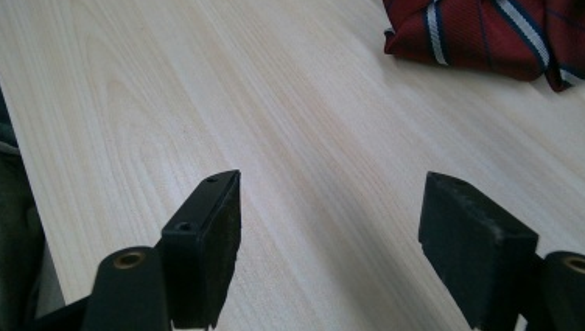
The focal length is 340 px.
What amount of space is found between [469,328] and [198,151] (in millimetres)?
146

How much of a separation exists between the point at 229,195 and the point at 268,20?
0.137 metres

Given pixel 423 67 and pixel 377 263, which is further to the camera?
pixel 423 67

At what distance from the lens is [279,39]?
0.187 meters

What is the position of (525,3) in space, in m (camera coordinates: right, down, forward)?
(0.096, -0.067, 0.138)

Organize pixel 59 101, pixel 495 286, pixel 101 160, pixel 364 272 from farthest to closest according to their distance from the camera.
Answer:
1. pixel 59 101
2. pixel 101 160
3. pixel 364 272
4. pixel 495 286

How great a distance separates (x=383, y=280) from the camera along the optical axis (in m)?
0.140

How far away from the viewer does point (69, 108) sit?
0.679ft

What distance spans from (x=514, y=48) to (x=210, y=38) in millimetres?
154

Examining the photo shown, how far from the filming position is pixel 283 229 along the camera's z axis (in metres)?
0.156

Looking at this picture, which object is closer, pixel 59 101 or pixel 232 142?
pixel 232 142

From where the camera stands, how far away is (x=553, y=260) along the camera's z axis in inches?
2.52

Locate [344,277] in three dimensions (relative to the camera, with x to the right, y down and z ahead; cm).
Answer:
(2.2, 4.8, 14.4)

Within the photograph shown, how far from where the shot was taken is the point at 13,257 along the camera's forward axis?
24.0cm

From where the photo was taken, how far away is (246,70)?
186mm

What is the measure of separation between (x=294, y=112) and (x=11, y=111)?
0.609 feet

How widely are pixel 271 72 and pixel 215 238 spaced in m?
0.125

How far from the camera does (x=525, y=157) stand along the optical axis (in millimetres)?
142

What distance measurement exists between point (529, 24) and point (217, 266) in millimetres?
154

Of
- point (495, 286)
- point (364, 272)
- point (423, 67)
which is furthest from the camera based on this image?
point (423, 67)

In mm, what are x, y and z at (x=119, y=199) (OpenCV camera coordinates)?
(-92, 18, 180)

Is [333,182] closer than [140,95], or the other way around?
[333,182]

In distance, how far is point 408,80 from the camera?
0.164m
